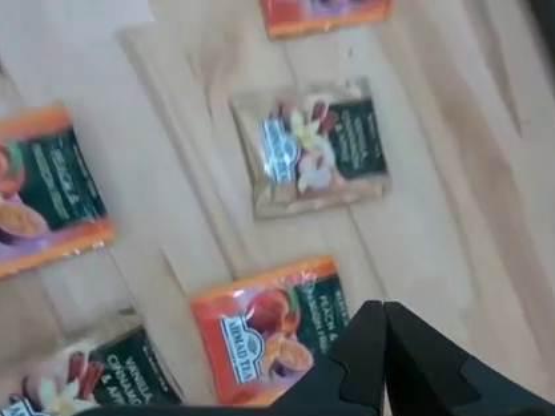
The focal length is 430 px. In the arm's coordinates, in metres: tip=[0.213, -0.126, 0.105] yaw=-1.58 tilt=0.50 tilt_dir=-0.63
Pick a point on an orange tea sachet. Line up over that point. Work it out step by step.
Orange tea sachet: pixel (273, 318)
Spot straight below the gripper: (290, 285)
Error right in the image ≈ -0.009 m
Error up in the image ≈ -0.017 m
Image right, in the arm's axes = (cos(yaw), sin(yaw)) = (cos(-1.58), sin(-1.58)) = (-0.009, -1.000)
Image up, in the arm's axes = (-sin(yaw), cos(yaw)) = (1.000, -0.009)
Move = error right × image right + error up × image up = -0.009 × (-0.009, -1.000) + (-0.017) × (1.000, -0.009) = (-0.017, 0.009) m
Goal = tip + move = (0.213, -0.126) + (-0.017, 0.009) = (0.196, -0.117) m
Distance to move = √((-0.017)² + 0.009²) = 0.019 m
Lined up before the move (within 0.02 m)? 0.019 < 0.02, so yes
